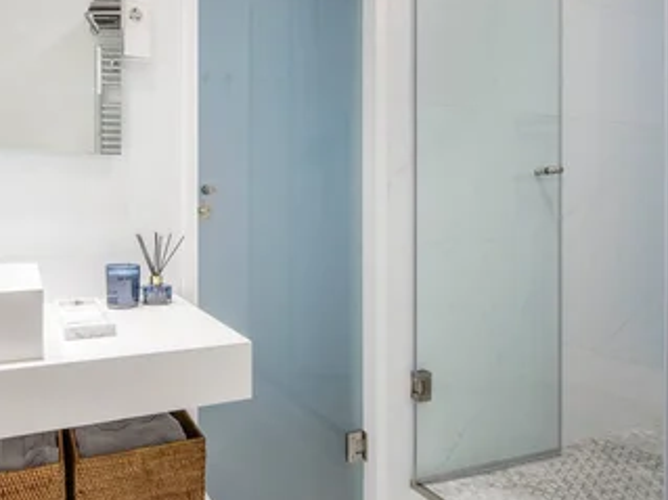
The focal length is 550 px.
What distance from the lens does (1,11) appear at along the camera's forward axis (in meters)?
1.08

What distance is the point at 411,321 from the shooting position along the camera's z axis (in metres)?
1.87

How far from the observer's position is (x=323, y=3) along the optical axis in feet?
5.70

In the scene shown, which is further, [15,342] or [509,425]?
[509,425]

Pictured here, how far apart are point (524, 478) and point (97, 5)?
194 centimetres

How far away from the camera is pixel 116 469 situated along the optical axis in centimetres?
93

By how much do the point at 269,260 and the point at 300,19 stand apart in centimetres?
77

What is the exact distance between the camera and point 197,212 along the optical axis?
146 centimetres

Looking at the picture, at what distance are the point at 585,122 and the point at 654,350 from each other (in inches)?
34.4

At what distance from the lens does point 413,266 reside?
185cm

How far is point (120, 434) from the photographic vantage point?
1009 mm

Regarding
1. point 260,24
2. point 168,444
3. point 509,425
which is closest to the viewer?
point 168,444

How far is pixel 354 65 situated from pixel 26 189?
1112 mm

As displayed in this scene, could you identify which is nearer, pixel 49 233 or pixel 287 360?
pixel 49 233

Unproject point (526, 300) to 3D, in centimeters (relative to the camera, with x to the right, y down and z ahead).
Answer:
(64, 17, 213)

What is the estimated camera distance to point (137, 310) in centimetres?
116

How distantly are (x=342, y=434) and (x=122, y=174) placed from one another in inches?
44.4

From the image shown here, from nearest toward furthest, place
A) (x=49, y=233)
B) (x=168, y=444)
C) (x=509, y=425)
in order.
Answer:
(x=168, y=444) → (x=49, y=233) → (x=509, y=425)

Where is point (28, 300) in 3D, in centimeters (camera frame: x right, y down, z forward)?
(-46, 8, 76)

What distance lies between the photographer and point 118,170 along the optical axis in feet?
4.15

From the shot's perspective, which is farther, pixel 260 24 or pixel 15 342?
pixel 260 24

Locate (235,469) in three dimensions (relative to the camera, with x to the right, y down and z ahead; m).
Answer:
(-0.31, 0.67, 1.70)

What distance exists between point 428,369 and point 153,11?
1.37 m
